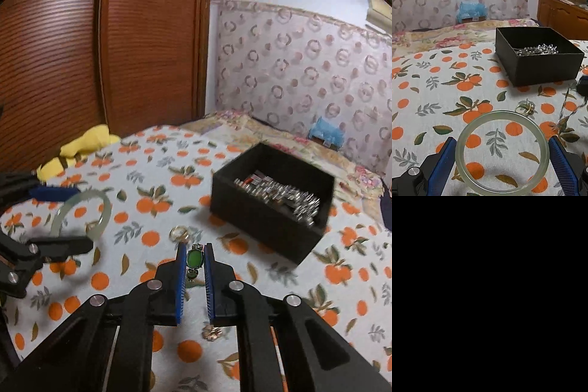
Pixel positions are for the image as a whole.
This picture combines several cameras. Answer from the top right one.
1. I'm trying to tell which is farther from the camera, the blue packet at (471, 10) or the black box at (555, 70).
the blue packet
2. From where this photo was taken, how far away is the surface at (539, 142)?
11.8 centimetres
